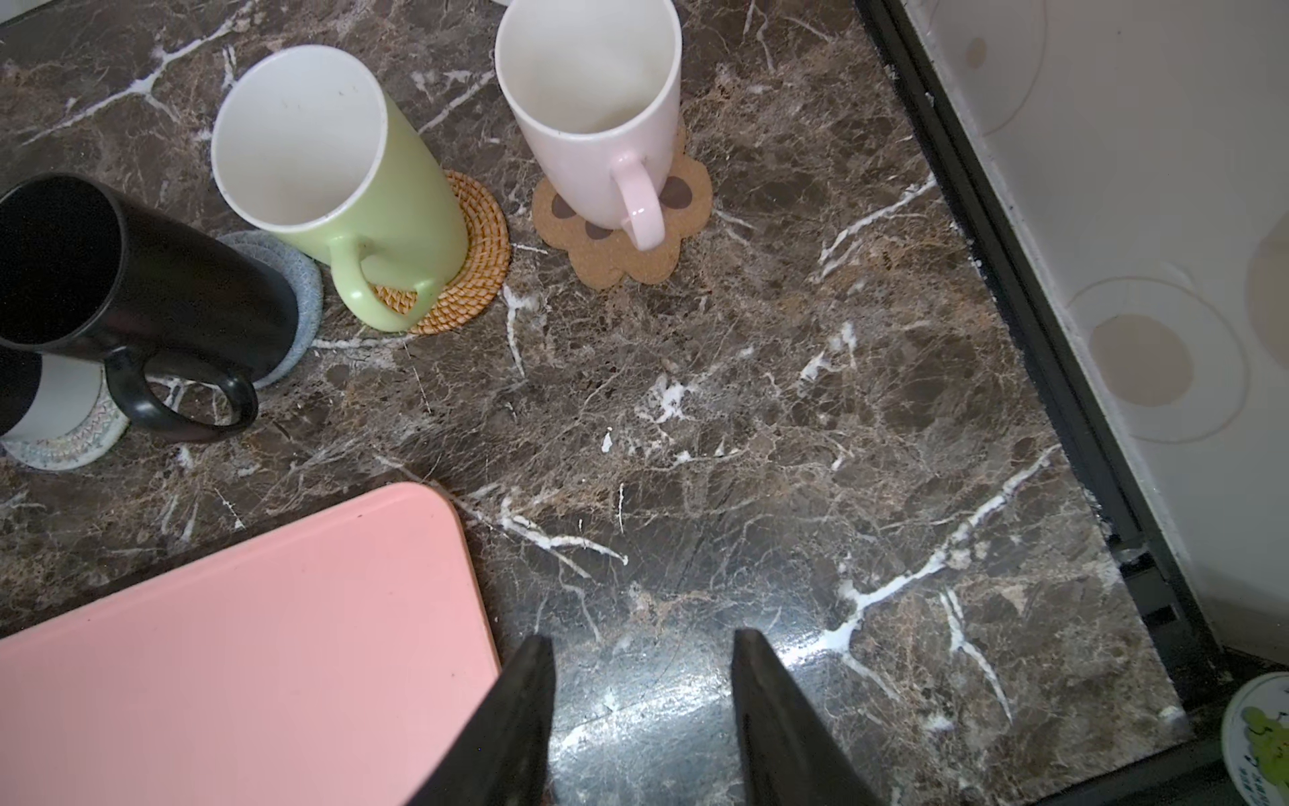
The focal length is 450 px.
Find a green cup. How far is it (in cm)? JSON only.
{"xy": [333, 159], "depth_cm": 24.7}
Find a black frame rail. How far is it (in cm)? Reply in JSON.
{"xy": [1047, 348], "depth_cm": 29.2}
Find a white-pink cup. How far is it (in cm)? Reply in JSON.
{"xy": [594, 104], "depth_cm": 25.6}
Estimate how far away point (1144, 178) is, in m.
0.25
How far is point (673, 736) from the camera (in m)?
0.26
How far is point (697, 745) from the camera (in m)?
0.26
